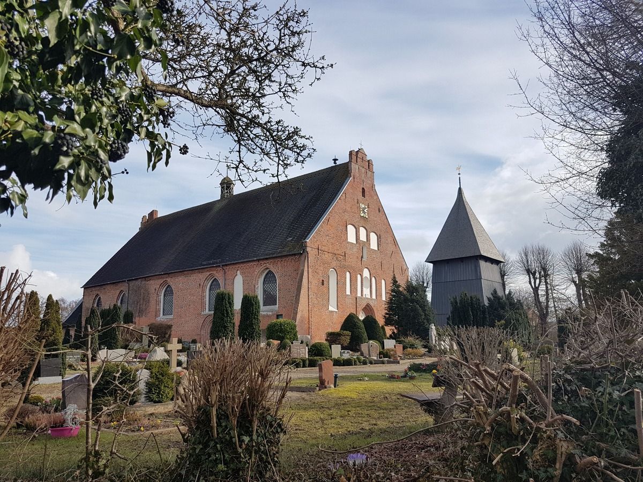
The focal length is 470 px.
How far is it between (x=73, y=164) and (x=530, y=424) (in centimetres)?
298

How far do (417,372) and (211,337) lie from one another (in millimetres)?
11654

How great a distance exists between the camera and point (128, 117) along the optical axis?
3.12 meters

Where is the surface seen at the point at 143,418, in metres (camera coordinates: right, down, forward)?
(-3.15, 3.14, 8.40)

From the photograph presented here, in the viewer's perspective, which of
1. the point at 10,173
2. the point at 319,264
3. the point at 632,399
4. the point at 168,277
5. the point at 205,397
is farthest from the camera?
the point at 168,277

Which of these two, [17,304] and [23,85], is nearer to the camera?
[23,85]

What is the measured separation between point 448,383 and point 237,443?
3.54 meters

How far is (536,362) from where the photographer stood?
4312 mm

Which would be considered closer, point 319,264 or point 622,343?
point 622,343

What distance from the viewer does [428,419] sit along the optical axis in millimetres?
8000

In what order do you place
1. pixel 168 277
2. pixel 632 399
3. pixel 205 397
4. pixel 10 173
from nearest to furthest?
pixel 10 173 → pixel 632 399 → pixel 205 397 → pixel 168 277

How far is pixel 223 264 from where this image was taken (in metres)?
28.6

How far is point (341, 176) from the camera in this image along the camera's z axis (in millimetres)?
29812

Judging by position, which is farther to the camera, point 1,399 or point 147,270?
point 147,270

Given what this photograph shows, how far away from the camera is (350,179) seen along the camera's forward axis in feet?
96.1

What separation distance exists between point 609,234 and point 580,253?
2865 cm

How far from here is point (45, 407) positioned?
892 centimetres

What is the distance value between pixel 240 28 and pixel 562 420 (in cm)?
532

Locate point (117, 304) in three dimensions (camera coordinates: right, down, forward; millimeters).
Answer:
(-12839, 3988, 29766)

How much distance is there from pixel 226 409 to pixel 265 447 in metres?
0.50

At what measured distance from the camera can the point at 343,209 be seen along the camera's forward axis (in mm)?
28641

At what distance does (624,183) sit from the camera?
10.8m

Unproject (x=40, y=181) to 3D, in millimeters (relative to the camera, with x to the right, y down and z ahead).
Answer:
(-1472, -313, 2482)
